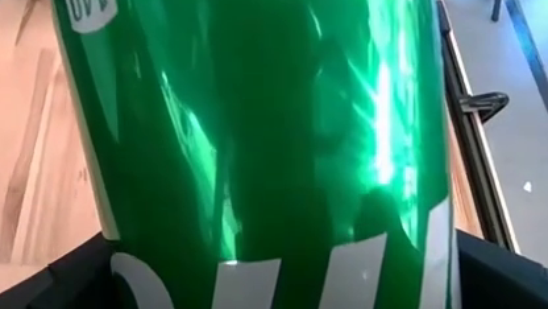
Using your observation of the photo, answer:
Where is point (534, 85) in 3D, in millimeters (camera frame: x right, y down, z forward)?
(1232, -328, 2086)

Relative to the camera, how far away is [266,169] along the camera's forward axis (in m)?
0.062

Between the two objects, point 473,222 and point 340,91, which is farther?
point 473,222

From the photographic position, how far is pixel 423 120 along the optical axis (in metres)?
0.067

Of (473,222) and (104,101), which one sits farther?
(473,222)

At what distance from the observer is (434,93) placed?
6.9cm

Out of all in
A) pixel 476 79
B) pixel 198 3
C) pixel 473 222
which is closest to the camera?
pixel 198 3

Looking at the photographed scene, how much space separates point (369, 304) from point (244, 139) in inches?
1.20

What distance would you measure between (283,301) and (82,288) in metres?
0.031

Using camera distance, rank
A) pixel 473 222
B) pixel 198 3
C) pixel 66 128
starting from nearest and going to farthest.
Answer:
pixel 198 3 < pixel 66 128 < pixel 473 222

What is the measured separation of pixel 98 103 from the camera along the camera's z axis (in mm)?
66

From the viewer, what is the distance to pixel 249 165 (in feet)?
0.202

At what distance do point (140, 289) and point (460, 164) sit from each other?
1.786ft

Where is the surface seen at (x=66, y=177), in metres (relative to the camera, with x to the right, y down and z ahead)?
(-0.202, 0.022, 0.402)

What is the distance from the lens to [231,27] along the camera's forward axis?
6.0 cm

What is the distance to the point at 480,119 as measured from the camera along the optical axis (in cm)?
57.8

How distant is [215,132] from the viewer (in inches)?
2.42

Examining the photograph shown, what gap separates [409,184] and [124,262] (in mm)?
48

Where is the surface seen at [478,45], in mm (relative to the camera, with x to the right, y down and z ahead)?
(985, -524, 2111)

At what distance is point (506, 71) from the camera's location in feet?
6.793

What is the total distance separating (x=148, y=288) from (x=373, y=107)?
4.5 cm

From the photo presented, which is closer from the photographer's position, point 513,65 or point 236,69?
point 236,69

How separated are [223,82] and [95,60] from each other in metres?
0.021
